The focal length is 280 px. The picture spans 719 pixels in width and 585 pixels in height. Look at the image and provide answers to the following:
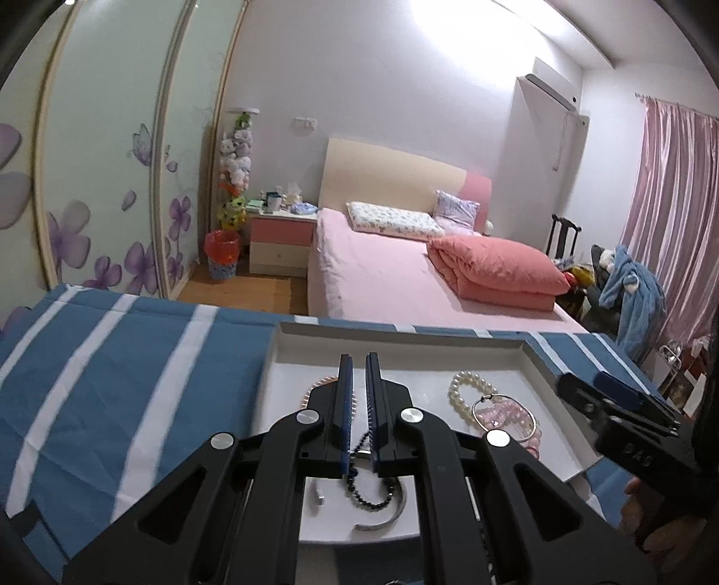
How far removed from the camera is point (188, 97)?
104.5 cm

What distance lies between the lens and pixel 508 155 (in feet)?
6.922

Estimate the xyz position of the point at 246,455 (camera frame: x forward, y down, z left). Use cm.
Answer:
(6.5, 4.7, 3.2)

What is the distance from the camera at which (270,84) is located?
155.0cm

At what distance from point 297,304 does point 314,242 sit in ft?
1.361

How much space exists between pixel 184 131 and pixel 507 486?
1.808 meters

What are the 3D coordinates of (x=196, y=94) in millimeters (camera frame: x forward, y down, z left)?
(1127, -1184, 971)

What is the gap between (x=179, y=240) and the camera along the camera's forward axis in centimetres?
145.4

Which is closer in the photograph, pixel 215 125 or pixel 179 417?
pixel 179 417

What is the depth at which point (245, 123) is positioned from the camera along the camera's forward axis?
153.8 centimetres

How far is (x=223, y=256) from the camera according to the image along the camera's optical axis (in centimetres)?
168.4

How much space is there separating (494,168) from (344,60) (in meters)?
1.603

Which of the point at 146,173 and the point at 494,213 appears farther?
the point at 494,213

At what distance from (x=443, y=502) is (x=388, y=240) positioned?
170.7cm

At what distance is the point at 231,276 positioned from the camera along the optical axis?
1.800 meters

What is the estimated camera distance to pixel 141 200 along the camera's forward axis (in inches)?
37.25

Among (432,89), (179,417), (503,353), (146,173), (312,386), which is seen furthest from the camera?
(432,89)
